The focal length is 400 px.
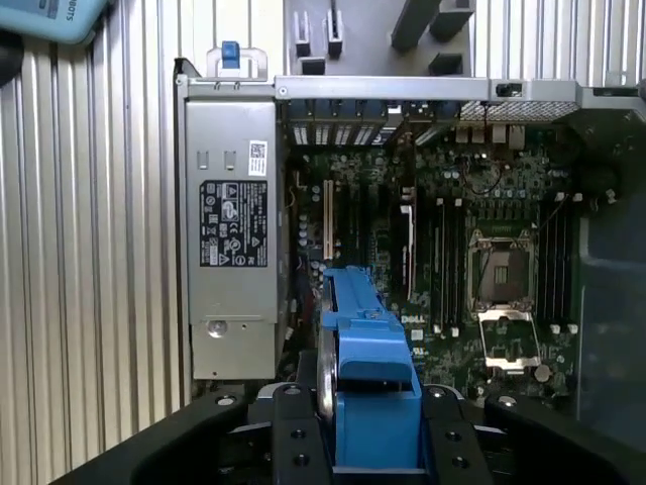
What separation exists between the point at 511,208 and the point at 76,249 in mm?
495

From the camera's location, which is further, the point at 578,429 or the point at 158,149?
the point at 158,149

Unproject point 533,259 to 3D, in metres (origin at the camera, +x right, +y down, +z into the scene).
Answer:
(0.237, 0.013, 0.447)

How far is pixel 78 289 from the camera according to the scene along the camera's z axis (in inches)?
17.92

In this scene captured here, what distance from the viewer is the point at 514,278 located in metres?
0.447

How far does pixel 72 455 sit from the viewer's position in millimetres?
461

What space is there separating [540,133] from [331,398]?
0.432 meters

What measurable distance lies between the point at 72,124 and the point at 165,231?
0.524 ft

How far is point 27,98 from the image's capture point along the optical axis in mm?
444

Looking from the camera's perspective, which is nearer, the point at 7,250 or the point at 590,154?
the point at 590,154

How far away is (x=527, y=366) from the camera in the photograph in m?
0.454

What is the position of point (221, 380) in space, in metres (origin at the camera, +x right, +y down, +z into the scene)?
(-0.081, 0.106, 0.317)

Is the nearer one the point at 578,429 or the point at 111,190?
the point at 578,429

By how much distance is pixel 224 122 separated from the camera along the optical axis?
0.950 feet

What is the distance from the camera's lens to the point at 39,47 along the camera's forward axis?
17.39 inches

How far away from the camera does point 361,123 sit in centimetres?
33.9

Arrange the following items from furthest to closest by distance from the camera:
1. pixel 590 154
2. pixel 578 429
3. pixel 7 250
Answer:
pixel 7 250 > pixel 590 154 > pixel 578 429

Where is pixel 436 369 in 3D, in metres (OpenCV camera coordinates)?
(0.128, 0.138, 0.452)

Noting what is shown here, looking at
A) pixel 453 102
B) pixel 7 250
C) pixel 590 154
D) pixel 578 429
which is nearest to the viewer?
pixel 578 429

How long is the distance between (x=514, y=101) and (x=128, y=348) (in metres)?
0.461

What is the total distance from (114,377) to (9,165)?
269mm

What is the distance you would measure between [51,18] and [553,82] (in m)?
0.482

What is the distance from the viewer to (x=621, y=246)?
39.1 cm
